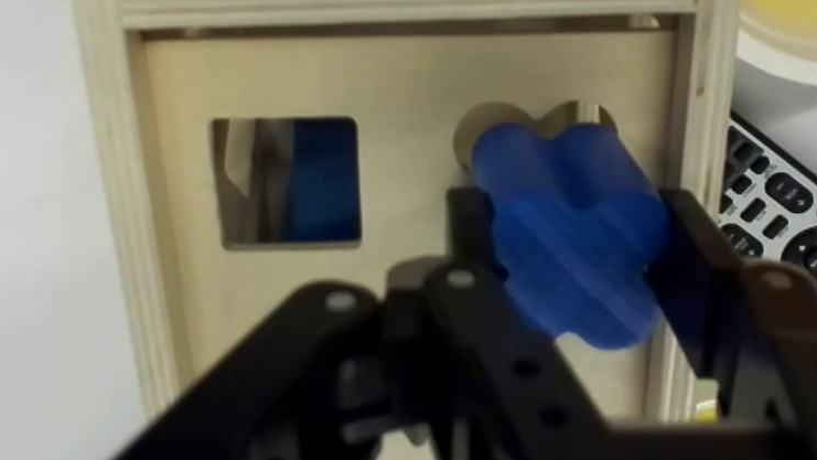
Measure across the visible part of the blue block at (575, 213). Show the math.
Real size ≈ 4.8 cm
Opposite edges: (553, 136), (615, 348)
Apparent size = sqrt((615 - 553)^2 + (348 - 136)^2) = 221 px
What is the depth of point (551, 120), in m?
0.186
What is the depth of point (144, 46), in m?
0.177
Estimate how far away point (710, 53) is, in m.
0.172
